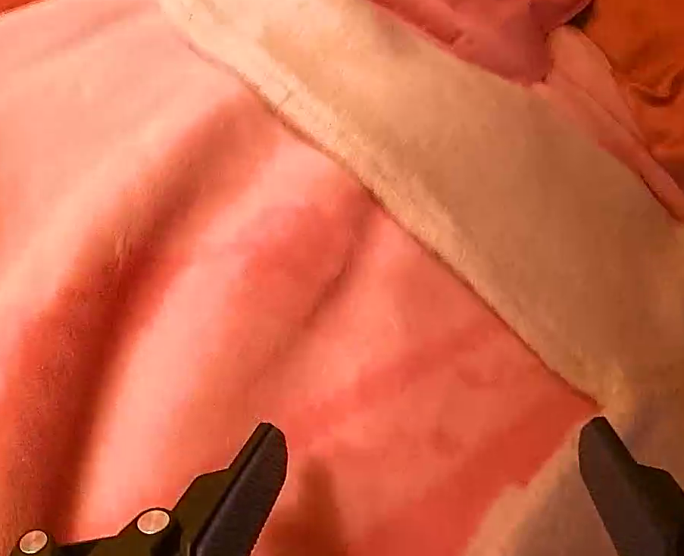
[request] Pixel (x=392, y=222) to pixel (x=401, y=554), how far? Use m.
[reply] 0.125
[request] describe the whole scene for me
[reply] Soft, rumpled fabric fills the view, mostly pink with a wide cream band running diagonally across it. Darker pink and orange fabric shows at the top right. Two dark gripper fingers reach in from the bottom edge.
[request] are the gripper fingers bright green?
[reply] No, they're black.
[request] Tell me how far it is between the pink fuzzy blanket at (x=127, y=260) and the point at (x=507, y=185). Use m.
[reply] 0.170
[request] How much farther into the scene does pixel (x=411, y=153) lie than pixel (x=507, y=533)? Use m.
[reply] 0.076
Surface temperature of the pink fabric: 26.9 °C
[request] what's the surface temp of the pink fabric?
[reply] The pink fabric's surface temperature is 26.9 °C.
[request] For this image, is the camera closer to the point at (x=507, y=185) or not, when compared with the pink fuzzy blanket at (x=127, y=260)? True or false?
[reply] False
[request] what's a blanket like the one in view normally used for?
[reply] It's normally used to keep someone warm, such as in bed or on a couch.
